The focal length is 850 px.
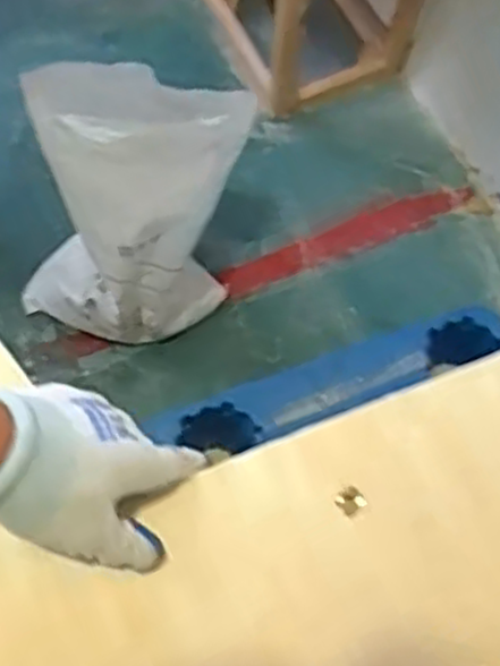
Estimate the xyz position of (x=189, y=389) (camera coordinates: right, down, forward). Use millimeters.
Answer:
(-103, 95, 1454)

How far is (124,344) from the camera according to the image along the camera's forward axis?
141.1 centimetres

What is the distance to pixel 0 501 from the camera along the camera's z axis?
425 millimetres

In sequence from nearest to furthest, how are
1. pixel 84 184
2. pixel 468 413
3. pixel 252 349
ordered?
pixel 468 413 < pixel 84 184 < pixel 252 349

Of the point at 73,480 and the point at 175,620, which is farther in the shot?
the point at 175,620

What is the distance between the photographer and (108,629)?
1.642 ft

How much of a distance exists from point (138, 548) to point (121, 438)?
0.07 m

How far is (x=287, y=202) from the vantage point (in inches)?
61.68

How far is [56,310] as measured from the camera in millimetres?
1379

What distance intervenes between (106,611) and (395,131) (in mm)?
1304

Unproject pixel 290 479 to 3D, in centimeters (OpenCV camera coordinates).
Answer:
(2.5, 9.0, 53.3)

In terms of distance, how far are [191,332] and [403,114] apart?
0.61 m

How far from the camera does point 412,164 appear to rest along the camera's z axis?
1.60 metres

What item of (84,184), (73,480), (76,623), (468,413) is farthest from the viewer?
(84,184)

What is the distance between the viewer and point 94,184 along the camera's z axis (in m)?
1.13

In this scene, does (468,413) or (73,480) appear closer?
(73,480)

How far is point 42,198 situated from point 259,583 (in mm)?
1146

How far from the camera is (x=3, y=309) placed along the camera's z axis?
1.46 m

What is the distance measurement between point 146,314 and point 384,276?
17.87 inches

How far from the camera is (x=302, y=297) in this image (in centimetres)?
150.9

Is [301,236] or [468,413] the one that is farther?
[301,236]

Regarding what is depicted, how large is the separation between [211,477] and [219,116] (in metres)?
0.70

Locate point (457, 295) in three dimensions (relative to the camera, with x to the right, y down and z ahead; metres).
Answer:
(0.364, -0.068, 1.511)
